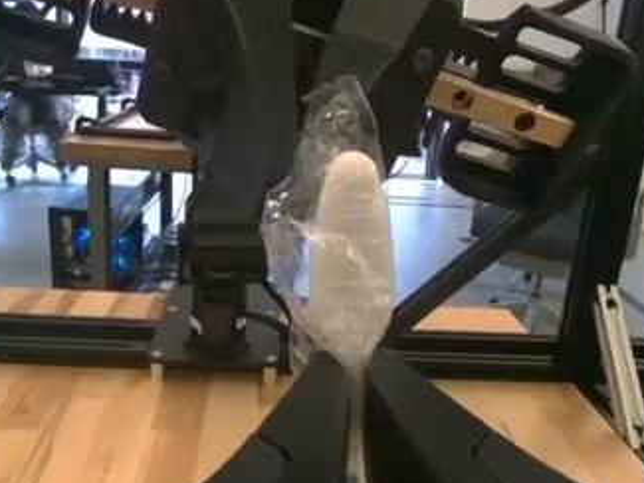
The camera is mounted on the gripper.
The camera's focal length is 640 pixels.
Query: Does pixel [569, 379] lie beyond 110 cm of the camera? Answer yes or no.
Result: no
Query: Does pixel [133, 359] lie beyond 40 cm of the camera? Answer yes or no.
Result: yes
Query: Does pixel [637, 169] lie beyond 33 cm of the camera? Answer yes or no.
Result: yes
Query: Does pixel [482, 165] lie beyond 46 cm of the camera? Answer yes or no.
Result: no
